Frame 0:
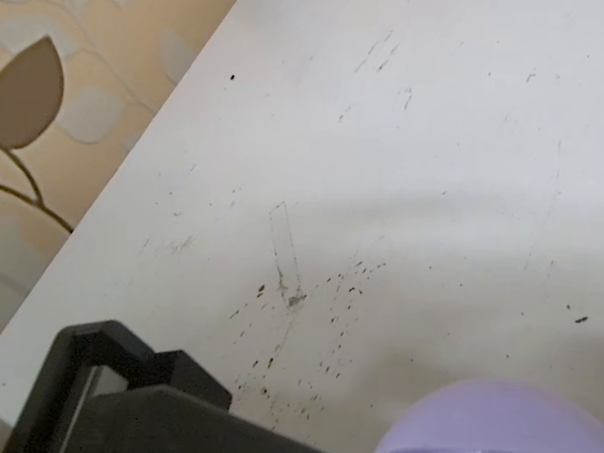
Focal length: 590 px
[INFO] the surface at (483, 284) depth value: 22.9 cm
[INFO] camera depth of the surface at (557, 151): 24.3 cm
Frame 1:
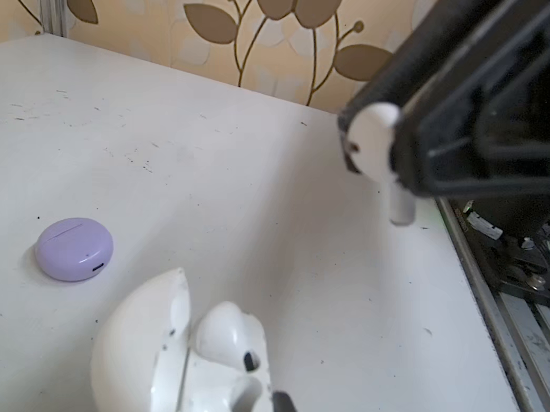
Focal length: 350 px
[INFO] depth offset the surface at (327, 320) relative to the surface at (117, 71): -29.6 cm
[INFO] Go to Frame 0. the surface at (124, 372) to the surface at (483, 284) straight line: 13.6 cm
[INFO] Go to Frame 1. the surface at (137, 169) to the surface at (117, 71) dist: 29.4 cm
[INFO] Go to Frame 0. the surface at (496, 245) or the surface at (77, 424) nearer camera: the surface at (77, 424)
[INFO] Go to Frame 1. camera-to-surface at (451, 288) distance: 32.6 cm
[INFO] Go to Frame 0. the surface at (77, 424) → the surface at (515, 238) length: 16.7 cm
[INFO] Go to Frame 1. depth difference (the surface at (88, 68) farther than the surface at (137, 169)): 18.9 cm
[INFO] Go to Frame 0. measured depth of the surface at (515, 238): 23.0 cm
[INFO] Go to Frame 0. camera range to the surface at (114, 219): 54.6 cm
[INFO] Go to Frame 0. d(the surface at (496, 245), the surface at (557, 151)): 5.0 cm
